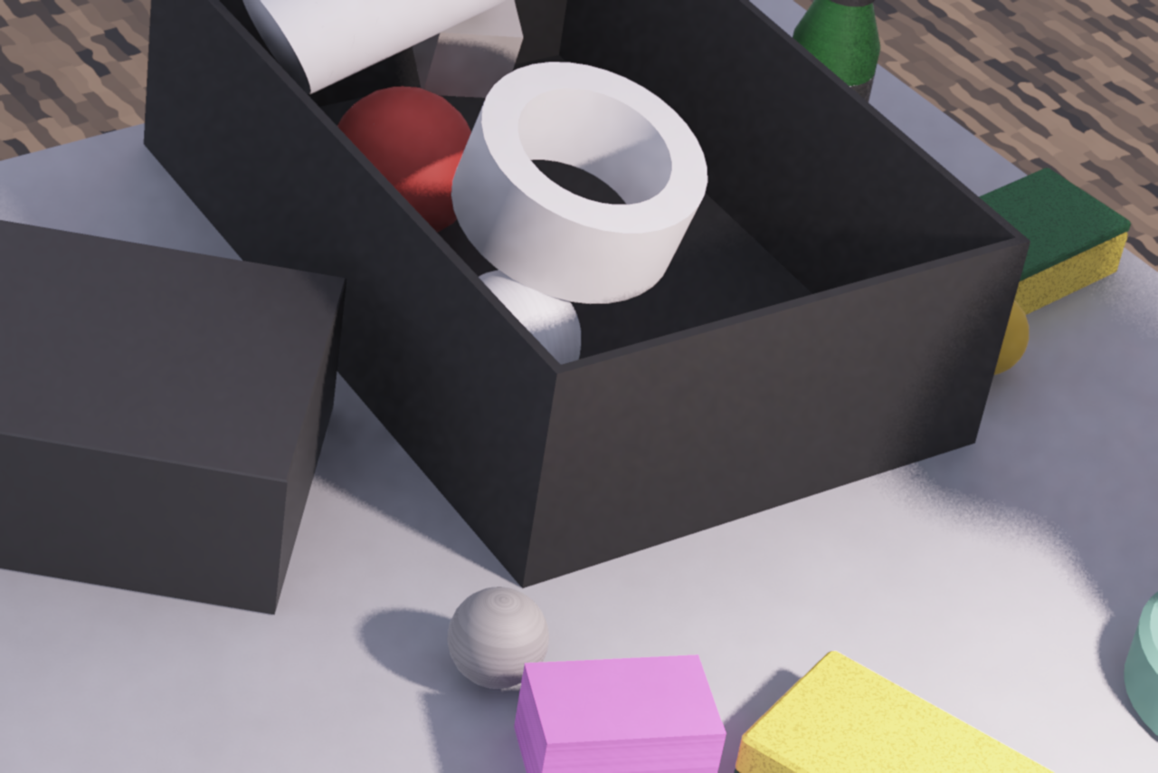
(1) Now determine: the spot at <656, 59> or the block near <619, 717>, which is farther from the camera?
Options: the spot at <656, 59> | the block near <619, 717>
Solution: the spot at <656, 59>
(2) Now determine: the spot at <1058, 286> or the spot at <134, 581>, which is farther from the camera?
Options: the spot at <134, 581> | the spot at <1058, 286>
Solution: the spot at <1058, 286>
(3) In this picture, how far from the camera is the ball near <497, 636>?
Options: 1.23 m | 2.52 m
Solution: 1.23 m
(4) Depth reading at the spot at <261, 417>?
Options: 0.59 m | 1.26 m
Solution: 1.26 m
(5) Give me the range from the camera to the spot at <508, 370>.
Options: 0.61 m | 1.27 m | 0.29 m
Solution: 1.27 m
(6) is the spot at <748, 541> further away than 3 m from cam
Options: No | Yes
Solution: No
